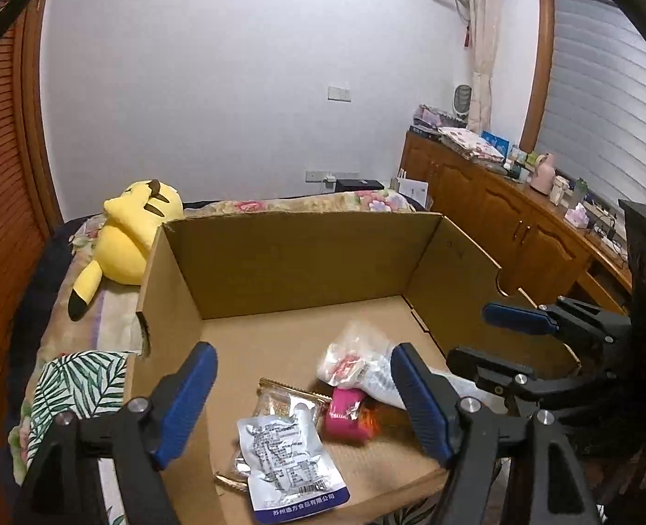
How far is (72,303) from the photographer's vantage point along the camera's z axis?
1.531 feet

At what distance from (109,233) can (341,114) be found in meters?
1.650

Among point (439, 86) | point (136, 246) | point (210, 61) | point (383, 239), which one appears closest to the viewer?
point (383, 239)

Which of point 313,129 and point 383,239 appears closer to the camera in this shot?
point 383,239

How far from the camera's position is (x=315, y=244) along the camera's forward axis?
28.5 cm

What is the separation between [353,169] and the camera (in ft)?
6.743

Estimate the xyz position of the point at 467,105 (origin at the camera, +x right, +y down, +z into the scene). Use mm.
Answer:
(1122, -1199, 1738)

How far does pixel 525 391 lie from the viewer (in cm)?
10.2

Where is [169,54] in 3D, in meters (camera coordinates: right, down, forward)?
(-0.843, -1.196, 1.117)

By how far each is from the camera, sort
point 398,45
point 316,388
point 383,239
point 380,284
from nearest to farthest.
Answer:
1. point 316,388
2. point 383,239
3. point 380,284
4. point 398,45

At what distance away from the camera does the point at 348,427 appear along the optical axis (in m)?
0.198

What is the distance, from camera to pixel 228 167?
67.42 inches

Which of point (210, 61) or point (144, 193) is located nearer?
point (144, 193)

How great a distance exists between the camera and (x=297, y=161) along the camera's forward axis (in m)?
1.870

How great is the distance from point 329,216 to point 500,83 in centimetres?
209.8

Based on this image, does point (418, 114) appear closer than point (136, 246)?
No

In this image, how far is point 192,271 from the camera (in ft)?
0.837

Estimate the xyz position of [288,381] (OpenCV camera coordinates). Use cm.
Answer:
(-3.2, 11.4, 25.5)

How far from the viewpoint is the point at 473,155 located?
141.5 cm

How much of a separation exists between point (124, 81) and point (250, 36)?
0.781m

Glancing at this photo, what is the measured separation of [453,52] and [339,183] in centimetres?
149.7

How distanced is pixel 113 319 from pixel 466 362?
0.697 meters

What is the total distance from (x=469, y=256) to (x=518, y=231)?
1299 millimetres
